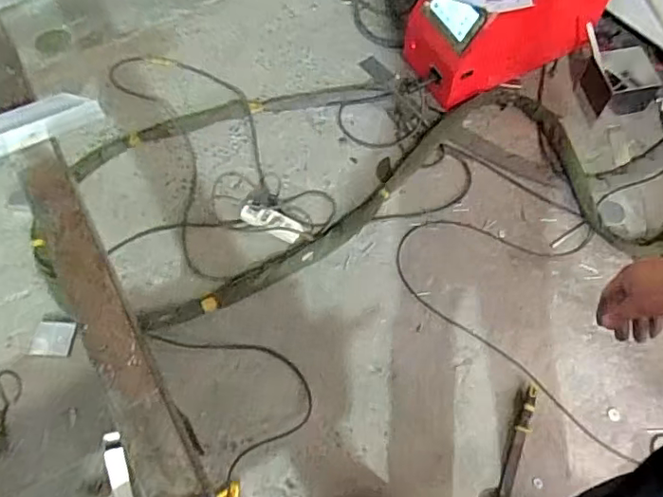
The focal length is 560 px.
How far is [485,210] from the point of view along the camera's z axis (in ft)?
5.444

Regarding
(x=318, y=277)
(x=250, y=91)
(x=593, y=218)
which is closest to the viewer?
(x=318, y=277)

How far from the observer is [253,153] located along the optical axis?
1702 millimetres

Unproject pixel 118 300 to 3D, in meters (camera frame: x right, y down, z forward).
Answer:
(-0.373, 0.091, 1.007)

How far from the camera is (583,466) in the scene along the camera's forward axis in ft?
4.158

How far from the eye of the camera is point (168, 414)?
0.897 m

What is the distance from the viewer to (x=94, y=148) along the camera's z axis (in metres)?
1.730

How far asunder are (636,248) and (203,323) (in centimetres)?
122.5

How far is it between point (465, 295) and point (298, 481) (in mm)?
637

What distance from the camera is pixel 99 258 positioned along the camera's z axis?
3.399ft

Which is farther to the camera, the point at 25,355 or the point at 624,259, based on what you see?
the point at 624,259

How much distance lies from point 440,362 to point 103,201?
1.038 metres

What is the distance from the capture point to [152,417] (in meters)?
0.888

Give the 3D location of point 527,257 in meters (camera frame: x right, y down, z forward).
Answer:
(0.563, 0.026, 1.588)

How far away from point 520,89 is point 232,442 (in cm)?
146.6

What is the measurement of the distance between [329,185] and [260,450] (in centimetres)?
75.8

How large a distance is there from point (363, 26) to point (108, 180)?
1.067m

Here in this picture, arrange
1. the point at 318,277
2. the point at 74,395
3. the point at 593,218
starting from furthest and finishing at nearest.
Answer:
the point at 593,218 > the point at 318,277 > the point at 74,395

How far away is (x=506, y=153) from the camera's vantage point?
5.804 ft

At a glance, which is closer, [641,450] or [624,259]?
[641,450]

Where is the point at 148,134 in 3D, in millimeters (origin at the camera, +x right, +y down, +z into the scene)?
(-544, -341, 1708)

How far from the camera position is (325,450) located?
4.180 feet
